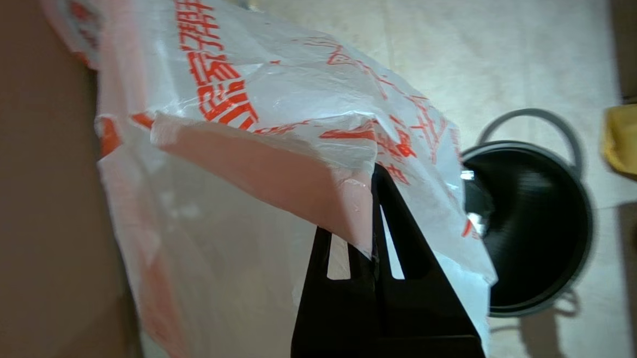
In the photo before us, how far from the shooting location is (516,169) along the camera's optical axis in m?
0.618

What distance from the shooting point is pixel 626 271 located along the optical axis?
773 mm

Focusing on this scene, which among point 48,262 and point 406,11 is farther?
point 406,11

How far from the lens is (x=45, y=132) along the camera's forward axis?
0.543 meters

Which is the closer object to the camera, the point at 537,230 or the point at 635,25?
the point at 537,230

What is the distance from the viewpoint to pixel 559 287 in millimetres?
515

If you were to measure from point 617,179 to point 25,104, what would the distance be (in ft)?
3.729

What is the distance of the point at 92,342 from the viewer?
578mm

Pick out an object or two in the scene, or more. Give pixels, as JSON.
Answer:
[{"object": "new bag", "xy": [281, 97]}]

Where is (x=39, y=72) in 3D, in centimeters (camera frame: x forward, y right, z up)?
(55.1, -42.8, 16.3)

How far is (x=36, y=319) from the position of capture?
469 millimetres

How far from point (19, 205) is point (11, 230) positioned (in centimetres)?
3.7

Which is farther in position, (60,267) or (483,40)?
(483,40)

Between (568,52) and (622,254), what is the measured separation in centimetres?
47.4

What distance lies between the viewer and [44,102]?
0.549 m

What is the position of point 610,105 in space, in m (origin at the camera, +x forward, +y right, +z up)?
(0.810, 0.677, 0.171)

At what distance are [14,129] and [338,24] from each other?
23.80 inches

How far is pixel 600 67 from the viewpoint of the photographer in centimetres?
80.1
